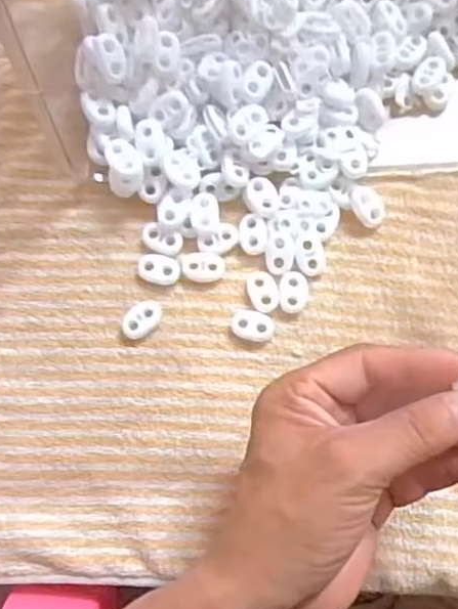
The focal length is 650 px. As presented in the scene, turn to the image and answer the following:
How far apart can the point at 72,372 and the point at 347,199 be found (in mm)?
176

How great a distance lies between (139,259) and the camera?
1.185 ft

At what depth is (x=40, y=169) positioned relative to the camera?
0.380 m

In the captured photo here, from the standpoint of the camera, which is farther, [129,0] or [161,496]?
[129,0]

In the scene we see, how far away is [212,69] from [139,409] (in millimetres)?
181

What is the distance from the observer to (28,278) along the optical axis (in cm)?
36.7

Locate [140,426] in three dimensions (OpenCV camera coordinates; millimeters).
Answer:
(-47, 65, 341)

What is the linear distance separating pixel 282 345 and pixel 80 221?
0.132 metres

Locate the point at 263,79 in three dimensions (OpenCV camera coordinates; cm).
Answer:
(1.8, -11.5, 35.5)

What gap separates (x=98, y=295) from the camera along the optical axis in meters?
0.361

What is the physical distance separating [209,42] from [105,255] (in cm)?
12.3

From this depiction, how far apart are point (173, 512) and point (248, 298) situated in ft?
0.393

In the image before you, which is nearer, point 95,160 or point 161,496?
point 161,496

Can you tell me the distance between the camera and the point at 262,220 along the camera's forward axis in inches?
14.14

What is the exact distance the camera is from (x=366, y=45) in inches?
14.39

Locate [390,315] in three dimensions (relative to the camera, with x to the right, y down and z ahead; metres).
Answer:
(0.087, 0.006, 0.350)

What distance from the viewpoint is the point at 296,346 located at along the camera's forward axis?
348 mm

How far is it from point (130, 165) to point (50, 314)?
9.0 centimetres

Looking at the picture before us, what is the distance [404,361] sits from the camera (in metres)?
0.264

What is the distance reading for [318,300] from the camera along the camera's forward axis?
35.3 cm

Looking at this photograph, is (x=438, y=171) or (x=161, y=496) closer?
(x=161, y=496)
